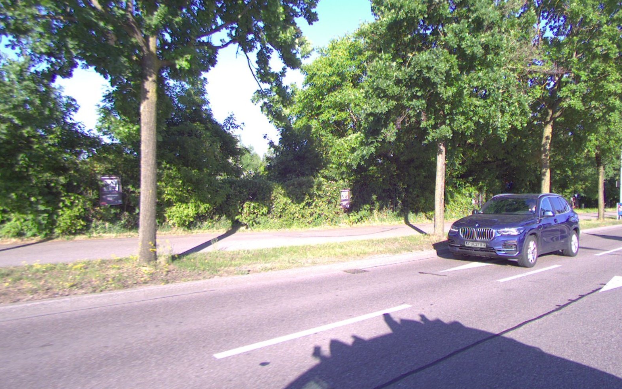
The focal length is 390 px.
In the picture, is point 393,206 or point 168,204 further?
point 393,206

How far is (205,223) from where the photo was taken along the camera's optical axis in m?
13.8

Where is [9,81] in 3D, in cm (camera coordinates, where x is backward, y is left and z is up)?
(-795, 599, 216)

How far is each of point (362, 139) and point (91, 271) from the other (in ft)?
31.2

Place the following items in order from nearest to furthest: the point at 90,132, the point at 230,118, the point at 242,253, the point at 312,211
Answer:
the point at 242,253
the point at 90,132
the point at 230,118
the point at 312,211

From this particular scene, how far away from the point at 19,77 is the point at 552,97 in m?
22.2

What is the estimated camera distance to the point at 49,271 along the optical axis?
23.6 feet

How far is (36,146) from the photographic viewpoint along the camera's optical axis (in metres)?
10.2

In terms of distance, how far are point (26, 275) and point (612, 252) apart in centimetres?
1442

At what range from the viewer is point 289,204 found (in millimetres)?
16089

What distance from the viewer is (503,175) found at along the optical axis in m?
32.2

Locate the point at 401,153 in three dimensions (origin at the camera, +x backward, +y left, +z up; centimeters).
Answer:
(-1862, -430, 184)

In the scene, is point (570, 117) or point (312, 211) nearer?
point (312, 211)

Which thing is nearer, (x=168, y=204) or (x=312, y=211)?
(x=168, y=204)

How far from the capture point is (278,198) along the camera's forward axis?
1565 cm

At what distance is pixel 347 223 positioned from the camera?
17.7 meters

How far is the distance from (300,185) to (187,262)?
8.90m

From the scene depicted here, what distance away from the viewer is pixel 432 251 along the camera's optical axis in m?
11.3

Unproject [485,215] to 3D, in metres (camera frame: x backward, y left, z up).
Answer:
(-9.82, -4.39, -0.52)

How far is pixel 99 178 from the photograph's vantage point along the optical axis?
11679 millimetres

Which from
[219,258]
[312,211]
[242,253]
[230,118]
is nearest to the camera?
[219,258]

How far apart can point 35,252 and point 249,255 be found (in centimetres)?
470

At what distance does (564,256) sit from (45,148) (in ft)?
45.8
